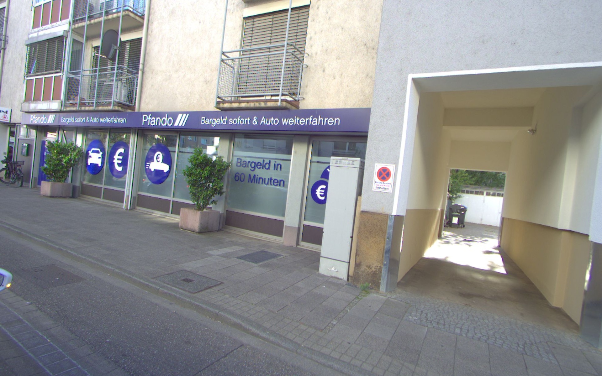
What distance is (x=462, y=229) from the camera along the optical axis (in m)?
19.3

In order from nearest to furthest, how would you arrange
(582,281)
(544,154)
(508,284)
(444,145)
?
(582,281), (508,284), (544,154), (444,145)

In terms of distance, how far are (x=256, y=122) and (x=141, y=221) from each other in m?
4.00

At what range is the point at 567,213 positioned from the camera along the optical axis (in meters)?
4.86

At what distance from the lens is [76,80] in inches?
411

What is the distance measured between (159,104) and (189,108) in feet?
4.34

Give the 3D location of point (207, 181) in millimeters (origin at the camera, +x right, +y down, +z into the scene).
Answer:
(-2251, -344, 7364)

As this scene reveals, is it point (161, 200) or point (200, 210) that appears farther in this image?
point (161, 200)

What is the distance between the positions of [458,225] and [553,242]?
15.0 metres

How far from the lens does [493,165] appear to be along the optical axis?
1279 centimetres

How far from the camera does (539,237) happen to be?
6484 millimetres

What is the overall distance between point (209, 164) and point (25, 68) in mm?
12654

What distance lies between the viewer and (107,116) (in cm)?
965

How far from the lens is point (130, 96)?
9892 mm

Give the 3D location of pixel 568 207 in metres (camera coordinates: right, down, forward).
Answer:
(4.20, 0.18, 4.88)

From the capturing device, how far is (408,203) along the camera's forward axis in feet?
15.8

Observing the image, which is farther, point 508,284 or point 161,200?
point 161,200

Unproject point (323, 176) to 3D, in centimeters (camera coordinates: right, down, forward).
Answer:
(46, -41, 673)

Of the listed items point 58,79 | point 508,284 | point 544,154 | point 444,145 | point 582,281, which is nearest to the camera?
point 582,281

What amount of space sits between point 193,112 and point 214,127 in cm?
153

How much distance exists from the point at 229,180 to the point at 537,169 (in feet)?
24.1

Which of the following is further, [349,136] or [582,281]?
[349,136]

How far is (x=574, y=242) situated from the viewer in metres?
4.81
